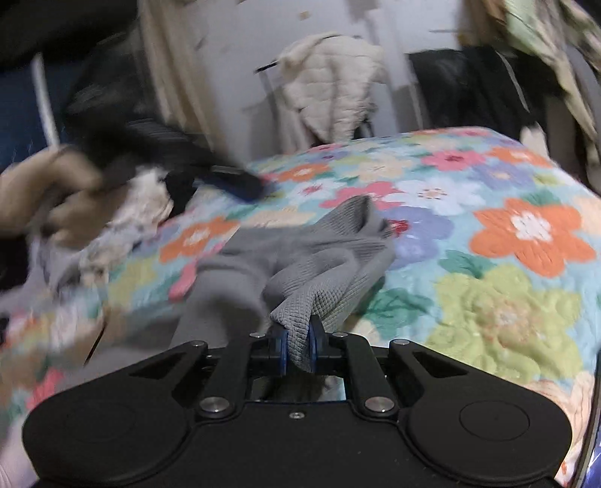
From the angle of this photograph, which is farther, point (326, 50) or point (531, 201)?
point (326, 50)

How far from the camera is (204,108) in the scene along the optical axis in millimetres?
1562

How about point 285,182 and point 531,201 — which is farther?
point 285,182

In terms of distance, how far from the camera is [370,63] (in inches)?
40.96

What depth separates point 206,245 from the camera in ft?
1.586

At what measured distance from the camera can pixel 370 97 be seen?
1.166m

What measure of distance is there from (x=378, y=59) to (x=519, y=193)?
3.784 feet

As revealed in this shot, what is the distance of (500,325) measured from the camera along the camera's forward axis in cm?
16.1

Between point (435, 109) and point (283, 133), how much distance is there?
2.664 feet

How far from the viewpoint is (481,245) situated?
25.3 centimetres

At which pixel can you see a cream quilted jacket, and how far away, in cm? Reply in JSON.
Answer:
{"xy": [334, 86], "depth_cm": 115.8}

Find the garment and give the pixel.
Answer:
(319,247)

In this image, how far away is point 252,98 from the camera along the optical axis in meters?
1.616

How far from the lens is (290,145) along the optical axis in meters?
1.413

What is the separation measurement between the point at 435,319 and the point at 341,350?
0.471 feet

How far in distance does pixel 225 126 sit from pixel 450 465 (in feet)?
6.743

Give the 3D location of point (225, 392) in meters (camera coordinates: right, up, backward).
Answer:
(-0.017, -0.032, -0.060)

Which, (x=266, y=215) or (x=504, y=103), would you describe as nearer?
(x=266, y=215)

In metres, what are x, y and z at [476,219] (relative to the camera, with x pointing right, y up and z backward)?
(0.230, 0.051, -0.299)
